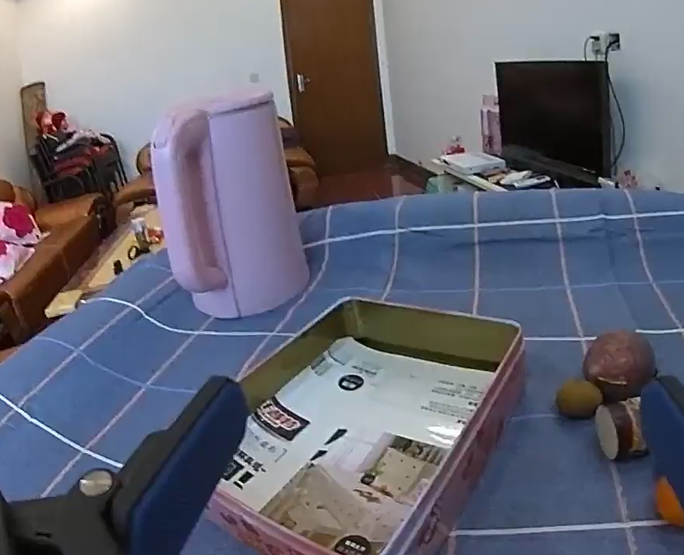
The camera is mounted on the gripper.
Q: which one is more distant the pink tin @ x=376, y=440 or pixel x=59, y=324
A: pixel x=59, y=324
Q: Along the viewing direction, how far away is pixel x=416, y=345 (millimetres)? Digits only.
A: 363
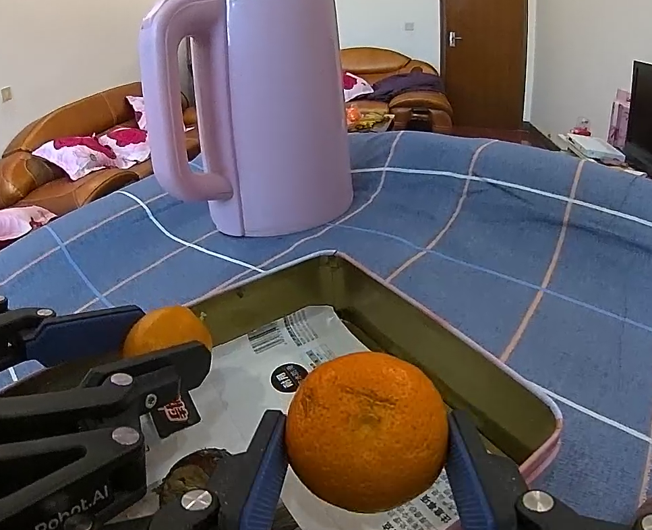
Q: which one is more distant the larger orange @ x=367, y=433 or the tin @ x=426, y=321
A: tin
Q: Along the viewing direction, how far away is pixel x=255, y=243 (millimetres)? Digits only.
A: 336
